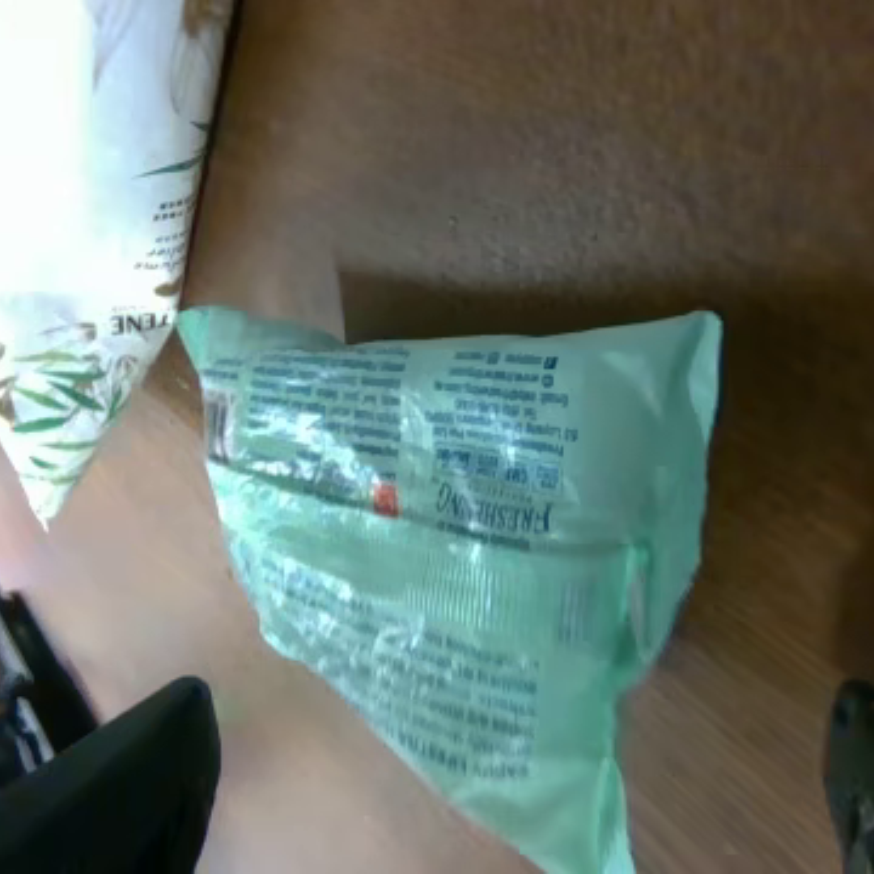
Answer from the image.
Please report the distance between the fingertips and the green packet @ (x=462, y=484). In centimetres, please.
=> 3.1cm
